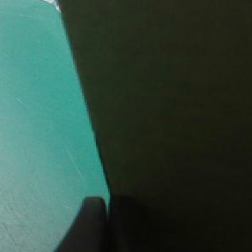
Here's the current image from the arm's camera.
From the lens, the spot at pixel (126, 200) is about 10.8cm away.
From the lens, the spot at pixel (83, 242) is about 9.0cm away.
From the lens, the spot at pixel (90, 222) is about 9.9cm away.
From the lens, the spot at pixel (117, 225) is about 9.8cm away.
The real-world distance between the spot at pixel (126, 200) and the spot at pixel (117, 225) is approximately 1.1cm.
